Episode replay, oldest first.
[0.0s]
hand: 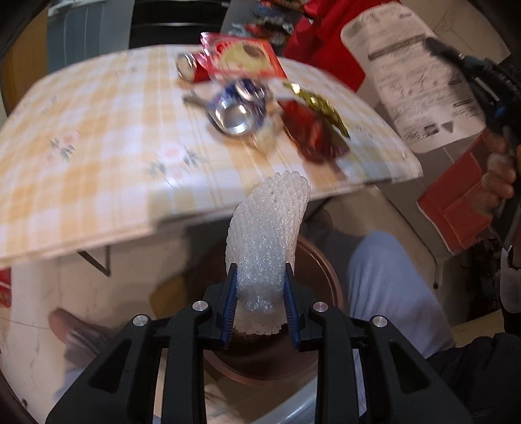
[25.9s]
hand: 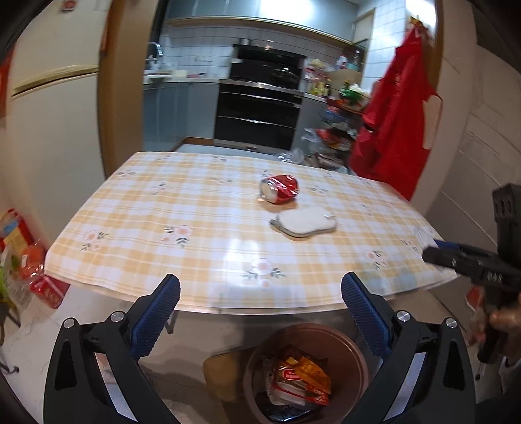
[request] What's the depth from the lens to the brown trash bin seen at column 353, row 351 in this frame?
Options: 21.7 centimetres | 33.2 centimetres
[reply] 33.2 centimetres
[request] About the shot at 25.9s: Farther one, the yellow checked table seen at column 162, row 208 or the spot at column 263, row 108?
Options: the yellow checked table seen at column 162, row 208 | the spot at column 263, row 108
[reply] the spot at column 263, row 108
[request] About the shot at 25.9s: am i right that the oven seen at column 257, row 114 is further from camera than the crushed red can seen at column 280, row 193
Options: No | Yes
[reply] Yes
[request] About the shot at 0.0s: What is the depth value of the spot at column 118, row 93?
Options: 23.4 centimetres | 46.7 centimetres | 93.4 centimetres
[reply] 23.4 centimetres
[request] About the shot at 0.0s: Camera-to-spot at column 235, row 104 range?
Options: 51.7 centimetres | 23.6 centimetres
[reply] 23.6 centimetres
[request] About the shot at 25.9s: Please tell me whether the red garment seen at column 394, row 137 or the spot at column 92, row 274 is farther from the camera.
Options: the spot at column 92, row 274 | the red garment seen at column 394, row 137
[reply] the red garment seen at column 394, row 137
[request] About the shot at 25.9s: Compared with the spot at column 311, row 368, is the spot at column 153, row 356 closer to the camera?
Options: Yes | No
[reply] No
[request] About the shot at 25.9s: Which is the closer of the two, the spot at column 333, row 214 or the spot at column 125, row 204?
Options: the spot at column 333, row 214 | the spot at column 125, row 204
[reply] the spot at column 125, row 204
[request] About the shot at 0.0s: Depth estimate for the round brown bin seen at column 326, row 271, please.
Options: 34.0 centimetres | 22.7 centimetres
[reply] 34.0 centimetres
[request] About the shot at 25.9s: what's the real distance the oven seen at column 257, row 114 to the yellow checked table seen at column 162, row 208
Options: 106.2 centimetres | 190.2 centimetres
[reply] 190.2 centimetres
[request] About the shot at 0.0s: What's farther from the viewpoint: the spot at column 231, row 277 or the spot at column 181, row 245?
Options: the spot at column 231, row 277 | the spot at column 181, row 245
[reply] the spot at column 181, row 245
